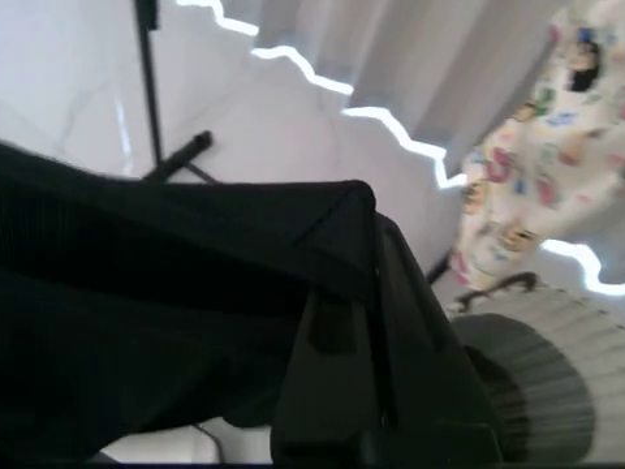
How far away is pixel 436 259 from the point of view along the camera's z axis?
1.217 metres

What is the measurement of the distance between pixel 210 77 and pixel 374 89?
1.752 feet

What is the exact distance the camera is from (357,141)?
1.377 meters

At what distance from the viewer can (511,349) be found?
2.819ft

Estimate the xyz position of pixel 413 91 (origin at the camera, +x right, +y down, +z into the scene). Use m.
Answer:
(0.299, -0.423, 1.243)

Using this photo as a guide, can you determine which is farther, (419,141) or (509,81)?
(419,141)

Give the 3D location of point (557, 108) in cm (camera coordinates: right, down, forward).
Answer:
(28.1, -14.4, 47.3)

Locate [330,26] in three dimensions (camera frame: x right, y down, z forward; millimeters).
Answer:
(53, -624, 1263)

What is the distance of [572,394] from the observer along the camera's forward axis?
798 mm

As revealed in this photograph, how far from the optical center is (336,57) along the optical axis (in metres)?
1.330

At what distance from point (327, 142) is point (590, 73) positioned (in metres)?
0.945

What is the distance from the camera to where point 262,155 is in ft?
4.188

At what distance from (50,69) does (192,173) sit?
551mm

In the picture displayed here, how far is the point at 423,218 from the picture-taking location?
1279 millimetres

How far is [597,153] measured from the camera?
1.169 feet

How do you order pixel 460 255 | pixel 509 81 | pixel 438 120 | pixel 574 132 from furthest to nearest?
pixel 438 120 → pixel 509 81 → pixel 460 255 → pixel 574 132

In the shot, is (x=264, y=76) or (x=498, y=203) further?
(x=264, y=76)

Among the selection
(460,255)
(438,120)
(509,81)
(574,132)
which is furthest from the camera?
(438,120)

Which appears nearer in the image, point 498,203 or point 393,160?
point 498,203

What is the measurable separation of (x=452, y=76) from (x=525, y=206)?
797 millimetres

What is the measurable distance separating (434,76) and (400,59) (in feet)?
0.385

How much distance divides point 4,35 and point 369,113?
1.141 metres

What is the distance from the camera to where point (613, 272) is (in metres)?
1.231
